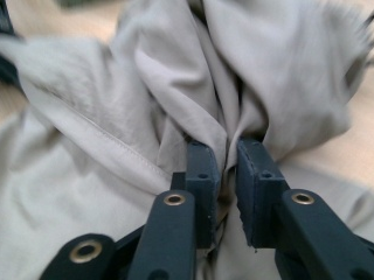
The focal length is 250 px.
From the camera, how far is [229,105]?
114 millimetres

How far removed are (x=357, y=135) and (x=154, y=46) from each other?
0.174 meters

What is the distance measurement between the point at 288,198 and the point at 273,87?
0.048m

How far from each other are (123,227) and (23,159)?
0.301 feet

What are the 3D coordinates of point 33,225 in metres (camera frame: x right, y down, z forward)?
(-0.080, 0.045, 0.138)

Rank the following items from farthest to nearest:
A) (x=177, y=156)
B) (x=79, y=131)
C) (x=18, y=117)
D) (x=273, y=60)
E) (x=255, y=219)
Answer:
(x=18, y=117), (x=79, y=131), (x=177, y=156), (x=273, y=60), (x=255, y=219)

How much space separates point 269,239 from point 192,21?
0.301ft

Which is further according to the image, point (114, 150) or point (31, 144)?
point (31, 144)

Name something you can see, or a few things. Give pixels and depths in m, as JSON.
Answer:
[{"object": "cloth", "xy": [213, 88], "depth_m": 0.117}]

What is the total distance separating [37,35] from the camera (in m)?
0.280

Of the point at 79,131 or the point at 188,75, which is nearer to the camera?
the point at 188,75

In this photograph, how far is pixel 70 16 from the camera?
11.96 inches

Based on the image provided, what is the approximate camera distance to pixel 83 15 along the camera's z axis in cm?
30.5

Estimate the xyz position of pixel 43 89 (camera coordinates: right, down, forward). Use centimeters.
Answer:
(-9.0, -3.2, 16.5)

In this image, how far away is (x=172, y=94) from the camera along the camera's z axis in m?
0.108

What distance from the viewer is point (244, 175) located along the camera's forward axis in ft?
0.280

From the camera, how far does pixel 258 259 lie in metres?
0.113

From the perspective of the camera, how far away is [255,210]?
7.6cm
